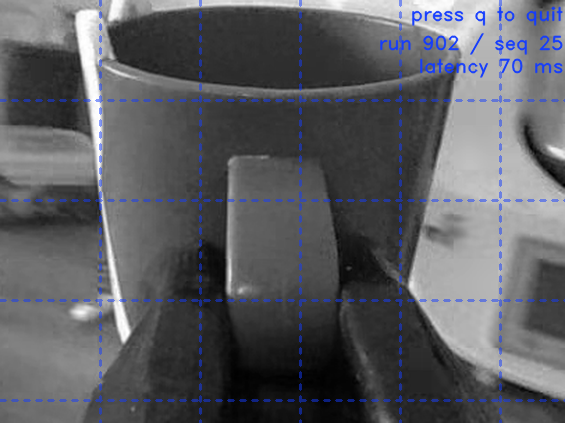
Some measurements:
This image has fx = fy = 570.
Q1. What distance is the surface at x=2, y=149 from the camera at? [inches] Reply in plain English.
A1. It's 19.2 inches away.

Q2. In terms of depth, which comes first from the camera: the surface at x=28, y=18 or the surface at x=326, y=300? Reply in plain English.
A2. Going with the surface at x=326, y=300.

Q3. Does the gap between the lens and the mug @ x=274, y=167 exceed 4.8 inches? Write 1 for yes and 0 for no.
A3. 0

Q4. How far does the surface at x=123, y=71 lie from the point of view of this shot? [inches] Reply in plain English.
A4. That's 3.8 inches.

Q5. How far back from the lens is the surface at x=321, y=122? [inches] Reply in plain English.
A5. About 3.7 inches.

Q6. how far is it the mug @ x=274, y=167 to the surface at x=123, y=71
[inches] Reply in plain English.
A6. Close to 1.3 inches.

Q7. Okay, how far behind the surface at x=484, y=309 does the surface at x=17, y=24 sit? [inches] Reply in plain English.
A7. That's about 14.5 inches.

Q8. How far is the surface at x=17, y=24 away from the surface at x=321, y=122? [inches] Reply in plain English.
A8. I get 29.6 inches.

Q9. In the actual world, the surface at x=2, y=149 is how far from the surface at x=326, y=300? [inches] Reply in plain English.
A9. I'd say 19.4 inches.

